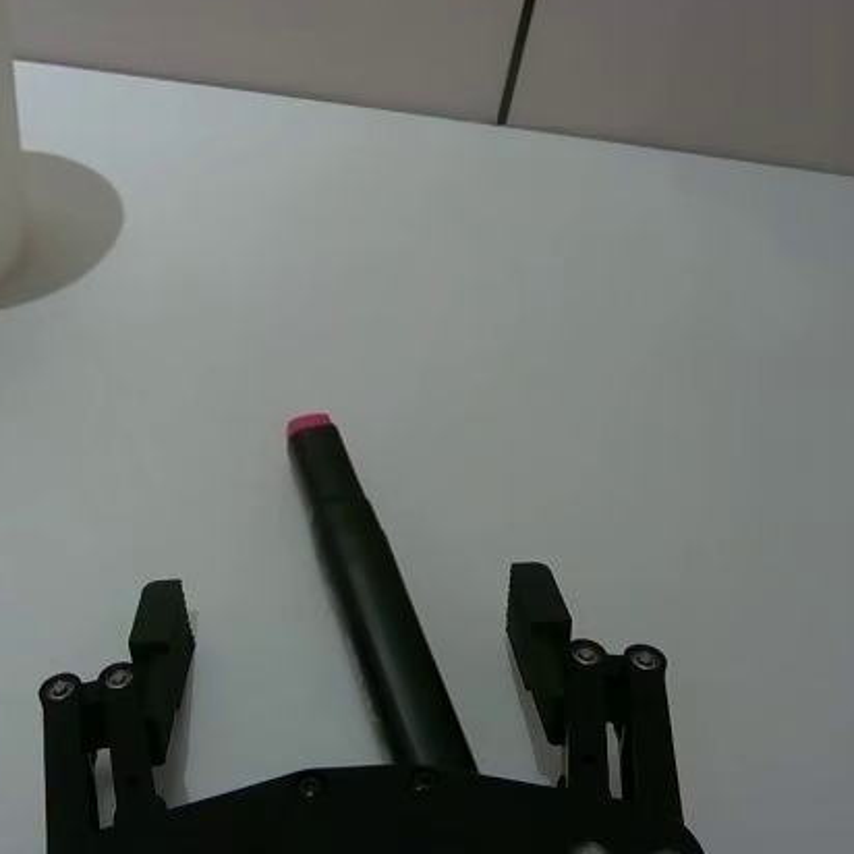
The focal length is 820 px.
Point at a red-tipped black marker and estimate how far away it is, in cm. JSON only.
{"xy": [407, 693], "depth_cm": 16.2}
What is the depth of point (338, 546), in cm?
18.8
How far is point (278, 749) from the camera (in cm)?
17.8
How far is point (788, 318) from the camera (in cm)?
27.3
